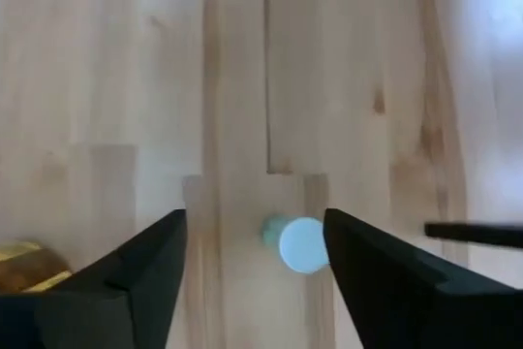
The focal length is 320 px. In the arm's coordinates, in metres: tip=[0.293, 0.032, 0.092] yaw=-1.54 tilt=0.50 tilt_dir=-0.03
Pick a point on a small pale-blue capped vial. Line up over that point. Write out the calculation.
Small pale-blue capped vial: at (295, 240)
Where the gripper would land: (244, 223)
Error right in the image ≈ 0.021 m
Error up in the image ≈ -0.008 m
Image right, in the arm's axes = (cos(yaw), sin(yaw)) = (cos(-1.54), sin(-1.54)) = (0.031, -1.000)
Image up, in the arm's axes = (-sin(yaw), cos(yaw)) = (1.000, 0.031)
Move = error right × image right + error up × image up = 0.021 × (0.031, -1.000) + (-0.008) × (1.000, 0.031) = (-0.007, -0.021) m
Goal = tip + move = (0.293, 0.032) + (-0.007, -0.021) = (0.286, 0.011) m
Length of the move = √((-0.007)² + (-0.021)²) = 0.022 m
Lined up to begin with (within 0.02 m)? 0.022 ≥ 0.02, so no
